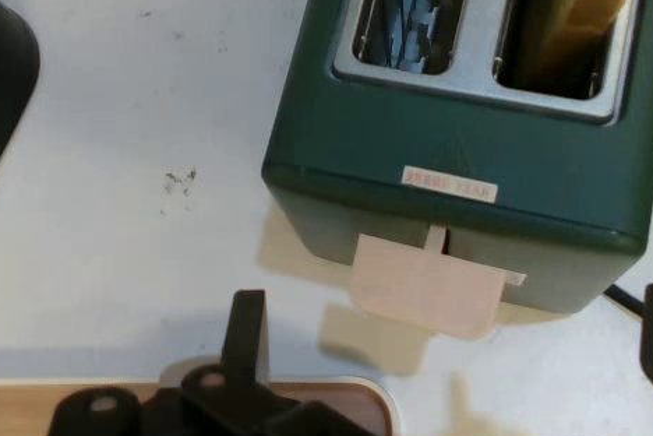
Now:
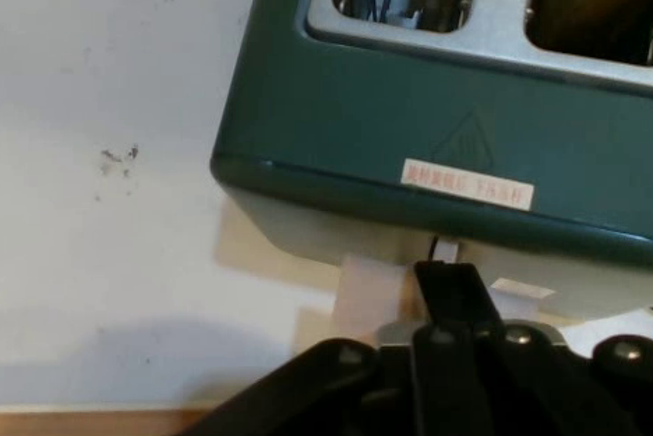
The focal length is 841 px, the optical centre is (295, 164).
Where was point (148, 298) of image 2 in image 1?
[203, 295]
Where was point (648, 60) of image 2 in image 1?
[587, 96]
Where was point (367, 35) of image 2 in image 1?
[378, 76]
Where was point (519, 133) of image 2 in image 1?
[488, 147]
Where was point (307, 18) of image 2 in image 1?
[334, 64]
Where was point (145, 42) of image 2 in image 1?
[203, 84]
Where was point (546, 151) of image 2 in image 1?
[507, 160]
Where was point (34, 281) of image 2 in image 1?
[109, 280]
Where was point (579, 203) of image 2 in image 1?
[531, 198]
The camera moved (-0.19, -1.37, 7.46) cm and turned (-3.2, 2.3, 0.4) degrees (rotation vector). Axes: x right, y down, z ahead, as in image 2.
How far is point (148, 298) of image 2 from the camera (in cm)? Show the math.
In image 1: (203, 295)
Lens distortion: small
With the camera's turn undone = (203, 295) rotated by (3.2, -2.3, -0.4) degrees = (170, 249)
Disparity in y = 249 − 298 = -49 px
Pixels from centre = 249 − 164 = 85 px
Depth = (focal length × move down − pixels from centre × move ahead) / disparity = (841 × (-1.37) − 85 × 7.46) / (-49) = (-1152.17 − 634.1) / (-49) = -1786.27 / (-49) = 36.5 cm
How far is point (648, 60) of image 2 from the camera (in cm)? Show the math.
In image 1: (587, 96)
Lens distortion: small
With the camera's turn undone = (587, 96) rotated by (3.2, -2.3, -0.4) degrees = (551, 48)
Disparity in x = 551 − 648 = -97 px
Pixels from centre = 551 − 295 = 256 px
Depth = (focal length × move right − pixels from centre × move ahead) / disparity = (841 × (-0.19) − 256 × 7.46) / (-97) = (-159.79 − 1909.76) / (-97) = -2069.55 / (-97) = 21.3 cm
